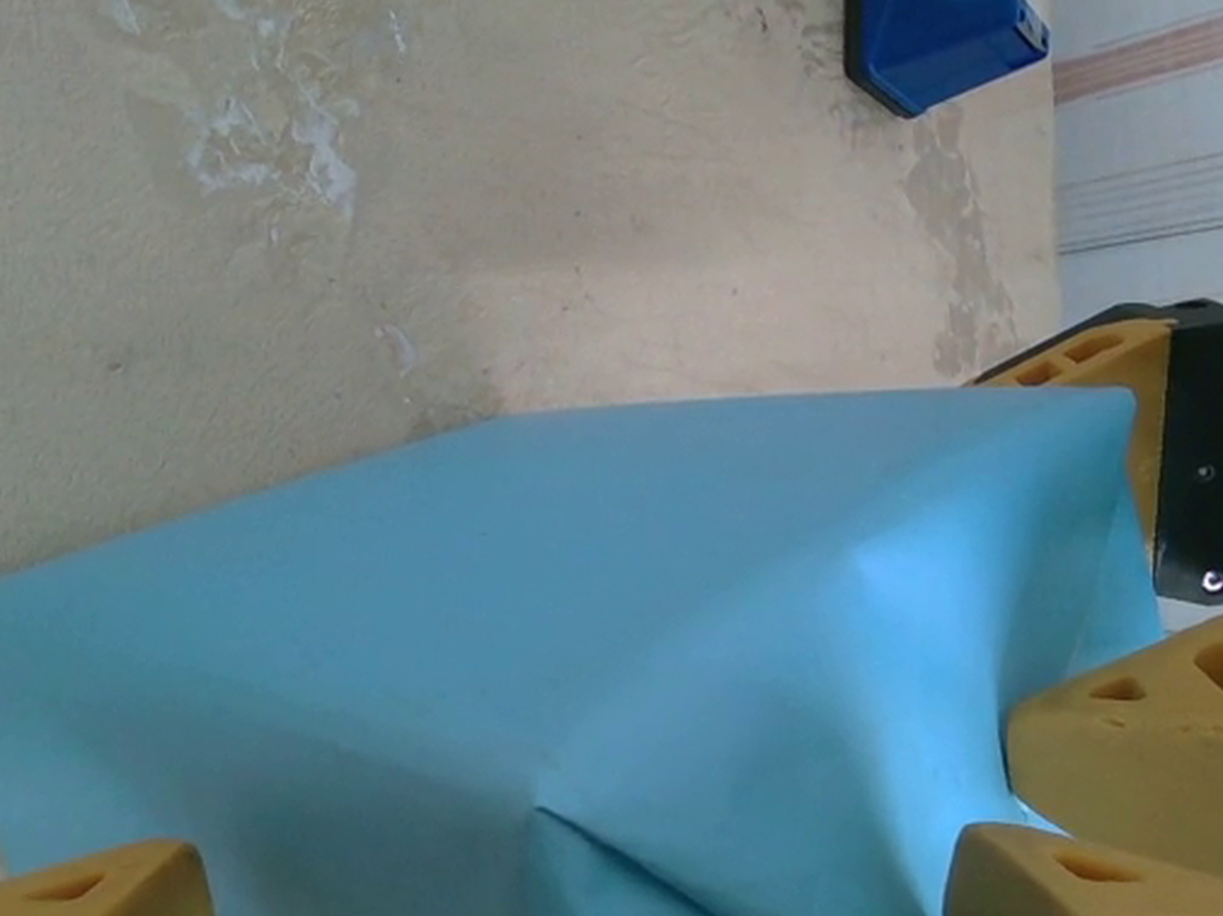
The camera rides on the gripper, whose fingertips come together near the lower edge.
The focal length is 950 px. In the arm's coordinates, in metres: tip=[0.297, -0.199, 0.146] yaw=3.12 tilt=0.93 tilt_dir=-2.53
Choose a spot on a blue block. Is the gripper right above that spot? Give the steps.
Blue block: at (943, 15)
Spot straight below the gripper: (570, 871)
Offset right in the image ≈ 0.306 m
Offset up in the image ≈ 0.254 m
Image right, in the arm's axes = (cos(yaw), sin(yaw)) = (cos(3.12), sin(3.12)) = (-1.000, 0.022)
Image up, in the arm's axes = (-sin(yaw), cos(yaw)) = (-0.022, -1.000)
Move = offset right * image right + offset up * image up = 0.306 * (-1.000, 0.022) + 0.254 * (-0.022, -1.000) = (-0.312, -0.247) m
Goal = tip + move = (0.297, -0.199) + (-0.312, -0.247) = (-0.015, -0.446) m
Length of the move = sqrt((-0.312)^2 + (-0.247)^2) = 0.398 m
Lined up (within 0.02 m)? 0.398 >= 0.02, so no
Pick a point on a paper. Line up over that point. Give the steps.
Paper: at (596, 679)
Spot straight below the gripper: (570, 871)
Offset right in the image ≈ -0.008 m (measured parallel to the ground, though from here the point appears right of the landing spot)
Offset up in the image ≈ 0.021 m
Image right, in the arm's axes = (cos(yaw), sin(yaw)) = (cos(3.12), sin(3.12)) = (-1.000, 0.022)
Image up, in the arm's axes = (-sin(yaw), cos(yaw)) = (-0.022, -1.000)
Move = offset right * image right + offset up * image up = -0.008 * (-1.000, 0.022) + 0.021 * (-0.022, -1.000) = (0.008, -0.021) m
Goal = tip + move = (0.297, -0.199) + (0.008, -0.021) = (0.305, -0.220) m
Length of the move = sqrt(0.008^2 + (-0.021)^2) = 0.022 m
Already lined up (within 0.02 m)? 0.022 >= 0.02, so no
